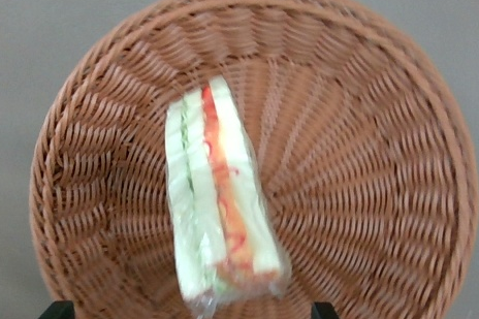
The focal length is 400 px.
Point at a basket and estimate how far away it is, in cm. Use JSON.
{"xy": [354, 125], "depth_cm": 29.1}
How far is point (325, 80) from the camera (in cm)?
28.5
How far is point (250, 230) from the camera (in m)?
0.196
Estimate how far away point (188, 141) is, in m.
0.246
